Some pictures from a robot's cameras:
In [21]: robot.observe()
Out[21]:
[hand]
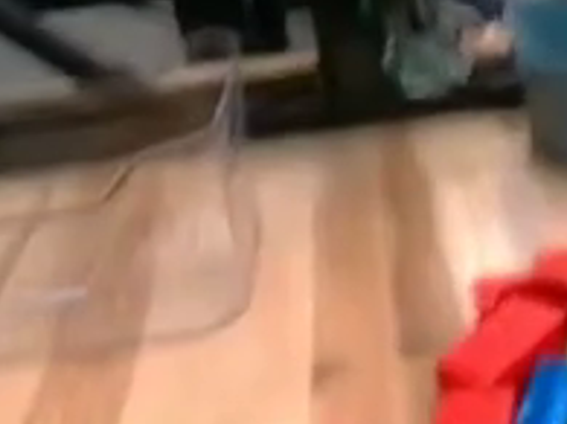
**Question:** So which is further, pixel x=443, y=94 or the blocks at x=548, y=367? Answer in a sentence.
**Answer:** Checking pixel x=443, y=94 against the blocks at x=548, y=367, the farther from the camera turns out to be pixel x=443, y=94.

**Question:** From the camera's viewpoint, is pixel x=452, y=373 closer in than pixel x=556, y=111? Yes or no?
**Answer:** Yes

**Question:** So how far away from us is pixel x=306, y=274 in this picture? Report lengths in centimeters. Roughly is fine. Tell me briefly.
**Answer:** The distance from the camera to pixel x=306, y=274 is 55cm.

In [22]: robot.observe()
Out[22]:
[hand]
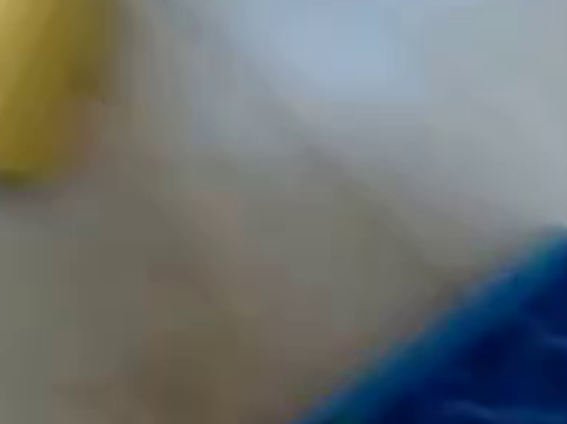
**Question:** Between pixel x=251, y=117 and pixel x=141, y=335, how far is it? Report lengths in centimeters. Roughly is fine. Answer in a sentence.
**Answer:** In the real scene, pixel x=141, y=335 and pixel x=251, y=117 are separated by 4cm, point to point.

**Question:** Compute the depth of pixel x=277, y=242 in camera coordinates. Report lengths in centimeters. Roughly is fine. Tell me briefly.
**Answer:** The depth of pixel x=277, y=242 is 15cm.

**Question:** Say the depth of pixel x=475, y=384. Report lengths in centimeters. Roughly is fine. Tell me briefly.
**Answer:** From the viewpoint of this photo, pixel x=475, y=384 is 13cm away.

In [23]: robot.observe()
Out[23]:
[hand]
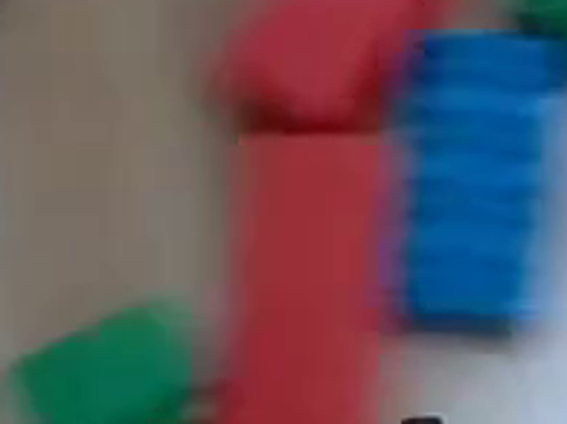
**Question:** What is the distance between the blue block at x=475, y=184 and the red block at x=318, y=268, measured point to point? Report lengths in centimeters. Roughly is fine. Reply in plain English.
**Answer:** Straight-line distance, the blue block at x=475, y=184 to the red block at x=318, y=268: 4cm.

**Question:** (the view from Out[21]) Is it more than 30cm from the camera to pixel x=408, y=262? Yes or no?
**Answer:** Yes

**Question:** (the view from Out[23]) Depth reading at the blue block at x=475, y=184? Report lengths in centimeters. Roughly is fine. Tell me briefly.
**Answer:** The blue block at x=475, y=184 is at a depth of 19cm.

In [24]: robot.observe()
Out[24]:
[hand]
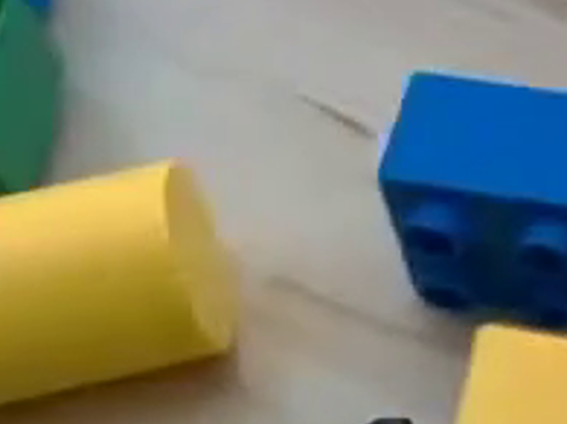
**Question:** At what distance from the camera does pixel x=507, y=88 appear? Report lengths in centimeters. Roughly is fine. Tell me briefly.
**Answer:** In this image, the depth of pixel x=507, y=88 is roughly 13cm.

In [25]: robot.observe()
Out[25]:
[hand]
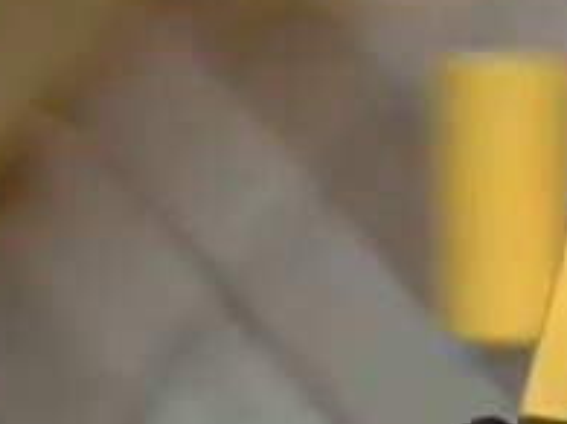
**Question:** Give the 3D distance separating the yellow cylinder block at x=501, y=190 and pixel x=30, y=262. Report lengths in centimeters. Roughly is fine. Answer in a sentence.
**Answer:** The real-world distance between the yellow cylinder block at x=501, y=190 and pixel x=30, y=262 is approximately 16cm.

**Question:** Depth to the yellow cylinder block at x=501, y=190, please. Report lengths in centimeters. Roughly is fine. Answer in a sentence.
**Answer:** From where the picture was taken, the yellow cylinder block at x=501, y=190 is about 21cm away.

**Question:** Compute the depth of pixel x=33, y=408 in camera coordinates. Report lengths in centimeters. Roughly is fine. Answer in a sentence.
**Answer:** As far as I can tell, pixel x=33, y=408 is 32cm from the camera.

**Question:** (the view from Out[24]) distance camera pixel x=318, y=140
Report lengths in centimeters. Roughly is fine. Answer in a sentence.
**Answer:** Relative to the camera, pixel x=318, y=140 sits at a depth of 18cm.

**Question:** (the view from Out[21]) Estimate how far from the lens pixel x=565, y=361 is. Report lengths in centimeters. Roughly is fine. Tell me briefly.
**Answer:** Pixel x=565, y=361 sits 41cm from the camera.

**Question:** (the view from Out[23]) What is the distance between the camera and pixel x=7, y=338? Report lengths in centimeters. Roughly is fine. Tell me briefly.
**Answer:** In camera coordinates, pixel x=7, y=338 has a depth of 22cm.

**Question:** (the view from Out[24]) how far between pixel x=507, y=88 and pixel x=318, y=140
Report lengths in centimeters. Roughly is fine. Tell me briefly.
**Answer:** Between pixel x=507, y=88 and pixel x=318, y=140, the distance is 5cm.

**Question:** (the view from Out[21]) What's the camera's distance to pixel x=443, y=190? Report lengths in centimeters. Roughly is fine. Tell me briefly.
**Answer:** The depth at pixel x=443, y=190 is 60cm.

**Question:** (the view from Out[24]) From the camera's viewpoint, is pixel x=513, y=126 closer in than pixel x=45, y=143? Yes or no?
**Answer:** Yes

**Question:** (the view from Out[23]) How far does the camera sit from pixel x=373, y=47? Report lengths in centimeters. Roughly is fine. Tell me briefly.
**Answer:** The image puts pixel x=373, y=47 at a depth of 20cm.

